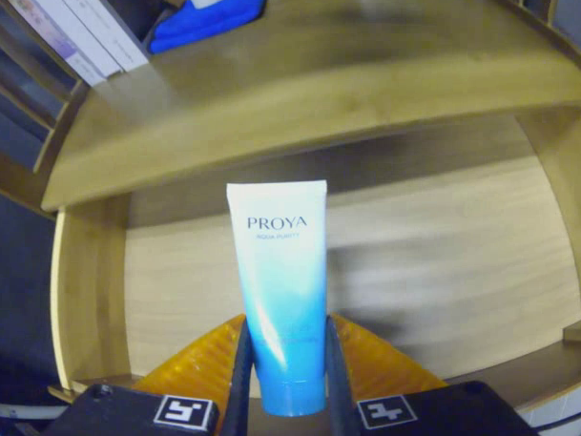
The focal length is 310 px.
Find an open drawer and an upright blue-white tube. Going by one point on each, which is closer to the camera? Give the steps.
Open drawer: at (418, 270), depth ~ 24.1 cm
Upright blue-white tube: at (279, 289), depth ~ 11.4 cm
Compare the depths: 11.4 < 24.1
Closer: upright blue-white tube
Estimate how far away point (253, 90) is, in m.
0.218
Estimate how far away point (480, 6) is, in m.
0.220
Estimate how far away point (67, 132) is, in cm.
26.9
